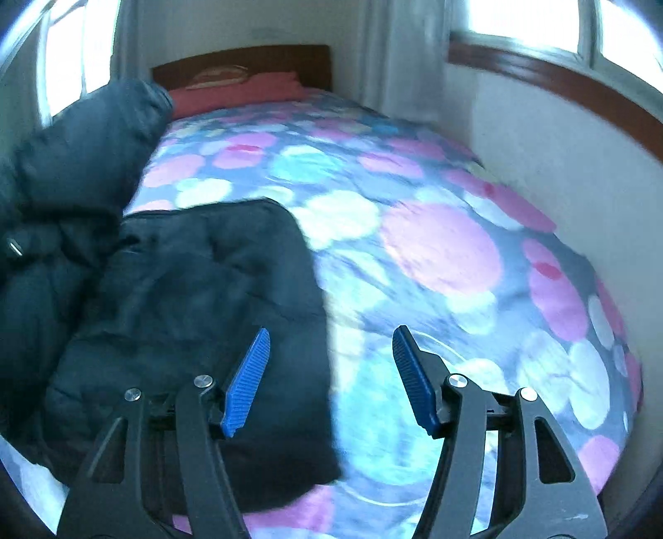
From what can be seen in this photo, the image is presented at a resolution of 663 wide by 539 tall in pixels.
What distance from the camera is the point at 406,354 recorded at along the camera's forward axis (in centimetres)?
9.3

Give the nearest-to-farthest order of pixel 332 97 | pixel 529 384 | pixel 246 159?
1. pixel 529 384
2. pixel 246 159
3. pixel 332 97

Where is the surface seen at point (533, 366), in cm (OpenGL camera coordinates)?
(19.2, -9.3, -17.5)

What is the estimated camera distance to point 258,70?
1.234 m

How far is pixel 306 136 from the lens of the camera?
575 millimetres

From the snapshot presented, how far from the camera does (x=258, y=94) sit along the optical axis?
105.5 centimetres

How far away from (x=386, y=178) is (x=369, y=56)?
584mm

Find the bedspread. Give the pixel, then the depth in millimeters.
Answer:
[435,249], 281 millimeters

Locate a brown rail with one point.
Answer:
[539, 79]

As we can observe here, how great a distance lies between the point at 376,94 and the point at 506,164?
481 millimetres

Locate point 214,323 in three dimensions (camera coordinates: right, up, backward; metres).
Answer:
(-0.086, -0.039, -0.168)

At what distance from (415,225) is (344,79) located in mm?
1382

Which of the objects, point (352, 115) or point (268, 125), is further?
point (352, 115)

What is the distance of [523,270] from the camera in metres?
0.265

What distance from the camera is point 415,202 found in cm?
35.2

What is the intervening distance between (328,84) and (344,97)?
1.024 feet

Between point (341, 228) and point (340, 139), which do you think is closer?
point (341, 228)

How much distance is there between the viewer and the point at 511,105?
0.376 metres

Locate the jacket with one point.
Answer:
(199, 315)

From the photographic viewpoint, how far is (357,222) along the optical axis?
0.312 metres
